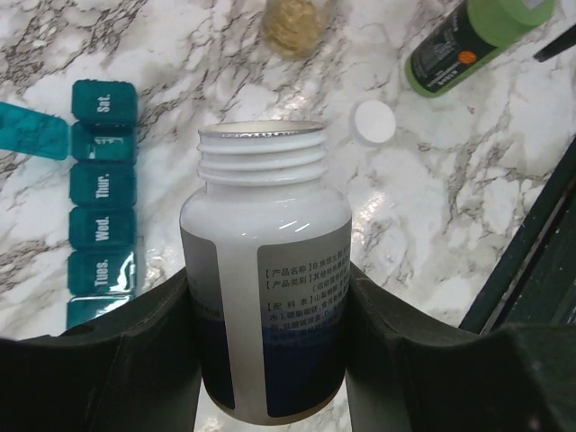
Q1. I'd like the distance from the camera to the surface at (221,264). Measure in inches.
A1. I'd estimate 3.4 in.

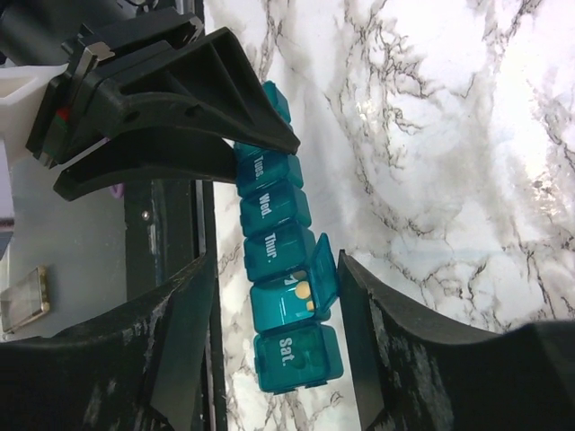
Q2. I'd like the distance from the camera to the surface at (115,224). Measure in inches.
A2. I'd estimate 18.5 in.

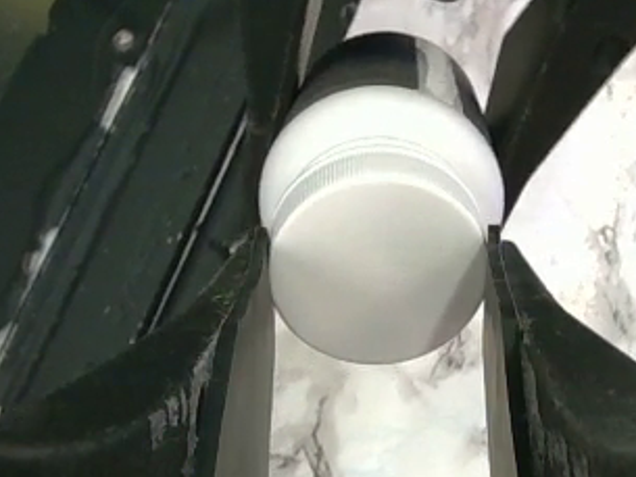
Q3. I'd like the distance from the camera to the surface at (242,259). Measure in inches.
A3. I'd estimate 5.4 in.

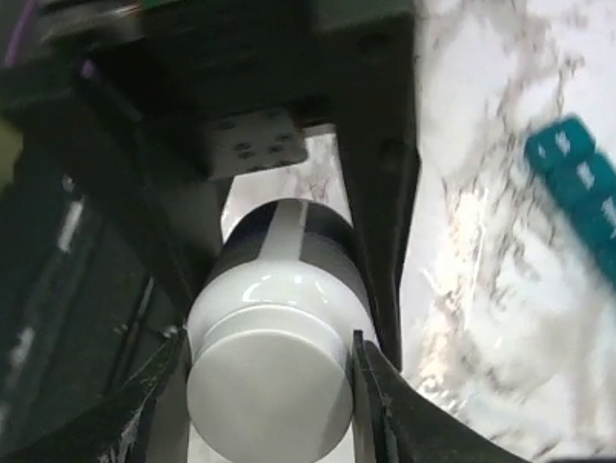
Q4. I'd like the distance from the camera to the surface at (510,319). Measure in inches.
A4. I'd estimate 15.3 in.

